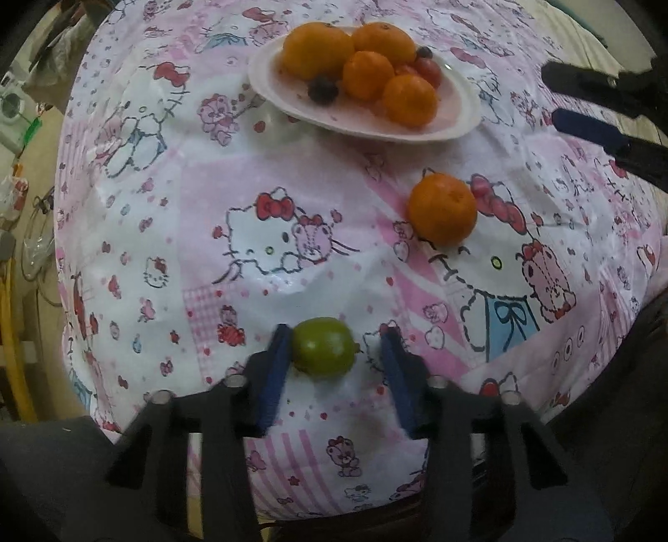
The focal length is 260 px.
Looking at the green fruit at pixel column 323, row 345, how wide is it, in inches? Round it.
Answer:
1
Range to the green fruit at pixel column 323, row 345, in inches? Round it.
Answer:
4
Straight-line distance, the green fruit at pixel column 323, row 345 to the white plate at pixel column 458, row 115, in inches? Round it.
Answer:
8
